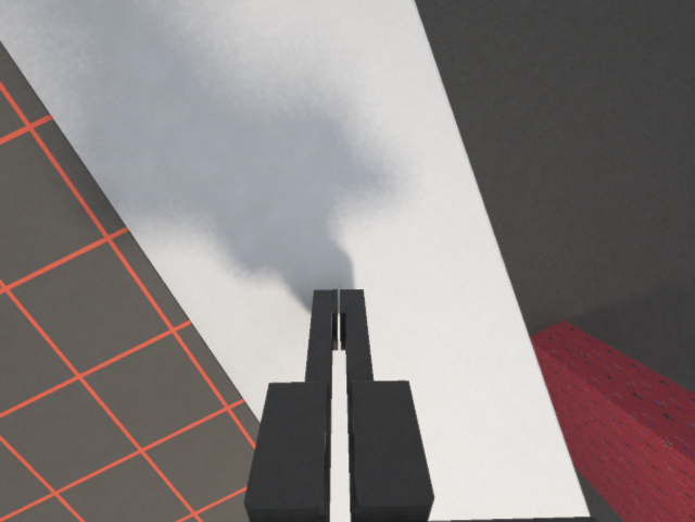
* **farther-by the point at x=642, y=195 vs the point at x=550, y=53 (inches):** 5.8
* **deeper of the point at x=649, y=306 and the point at x=3, y=191:** point at x=649, y=306
* **the point at x=80, y=199/the point at x=659, y=56 farther from lens:** point at x=659, y=56
* **distance the point at x=80, y=199 to the point at x=659, y=56 (inches):** 58.5
* **the point at x=81, y=92 distance from lens (inches):** 5.5
* **measured distance the point at x=3, y=191 to the point at x=550, y=53 (inches):** 48.9
